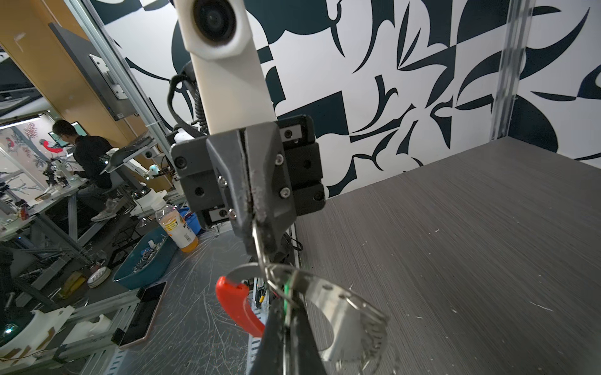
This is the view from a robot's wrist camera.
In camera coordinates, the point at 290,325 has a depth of 0.075 meters.
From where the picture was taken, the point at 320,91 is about 0.625 meters away.
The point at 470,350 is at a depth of 0.318 meters.
